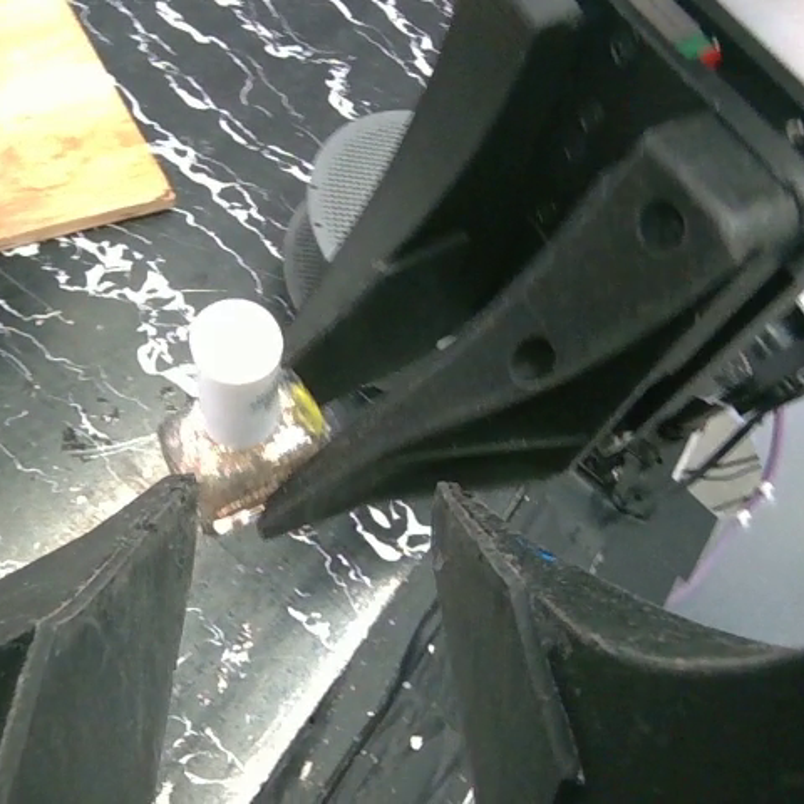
[request] The white cap: how wide?
[reply] 1.4 cm
